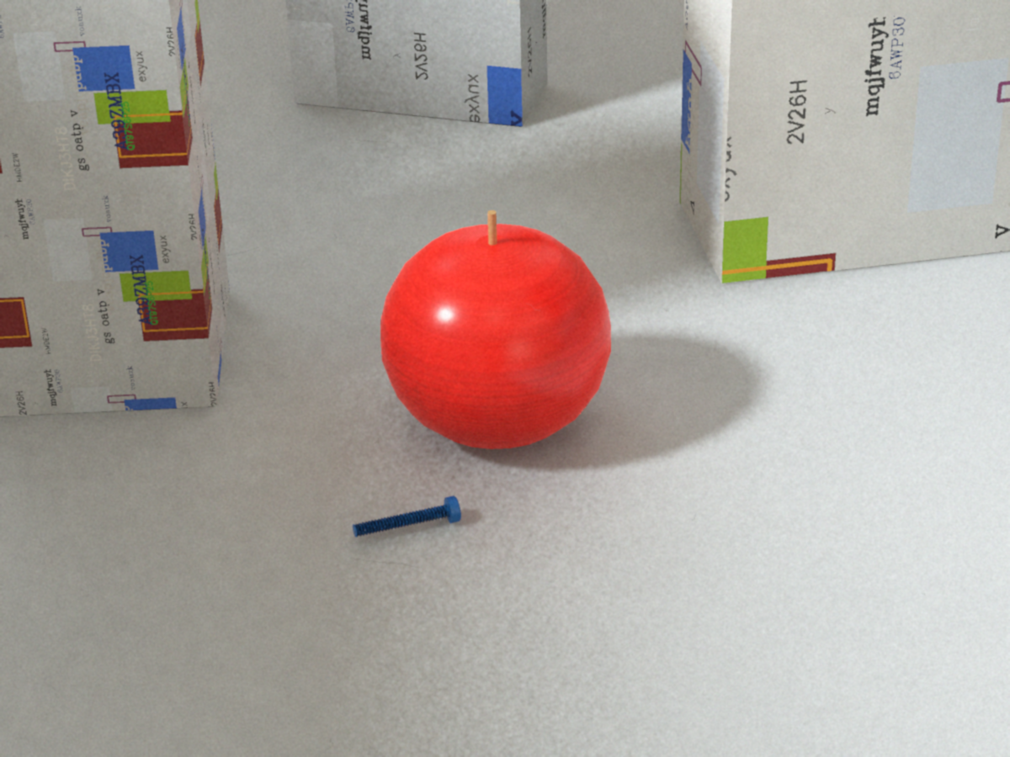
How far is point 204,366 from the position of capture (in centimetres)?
65.7

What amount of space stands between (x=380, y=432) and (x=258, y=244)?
4.97 inches

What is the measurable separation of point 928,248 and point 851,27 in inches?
3.56

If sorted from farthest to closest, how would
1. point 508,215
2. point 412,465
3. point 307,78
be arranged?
1. point 307,78
2. point 508,215
3. point 412,465

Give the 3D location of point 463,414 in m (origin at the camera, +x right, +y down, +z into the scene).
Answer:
(-0.012, 0.010, 0.615)

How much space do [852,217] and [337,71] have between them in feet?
0.731

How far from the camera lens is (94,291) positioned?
0.641 metres

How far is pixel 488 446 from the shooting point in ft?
2.064

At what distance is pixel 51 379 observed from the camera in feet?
2.156

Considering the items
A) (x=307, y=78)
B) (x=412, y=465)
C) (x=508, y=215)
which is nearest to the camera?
(x=412, y=465)

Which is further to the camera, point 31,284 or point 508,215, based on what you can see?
point 508,215

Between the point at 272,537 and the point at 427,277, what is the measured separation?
0.283ft

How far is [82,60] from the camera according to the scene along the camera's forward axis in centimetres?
60.0

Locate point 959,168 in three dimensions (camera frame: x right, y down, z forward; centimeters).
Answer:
(15.0, -6.9, 71.2)

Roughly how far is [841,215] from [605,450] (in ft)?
0.433

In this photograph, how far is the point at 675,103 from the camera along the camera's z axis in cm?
83.6

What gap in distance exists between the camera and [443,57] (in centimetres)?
81.3

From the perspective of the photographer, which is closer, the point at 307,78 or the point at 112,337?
the point at 112,337

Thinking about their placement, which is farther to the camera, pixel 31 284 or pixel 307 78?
pixel 307 78

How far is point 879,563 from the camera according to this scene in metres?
0.594

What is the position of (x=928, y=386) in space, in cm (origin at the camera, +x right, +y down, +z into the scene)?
(13.1, 0.2, 66.7)

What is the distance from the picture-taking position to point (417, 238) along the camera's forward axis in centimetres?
75.2
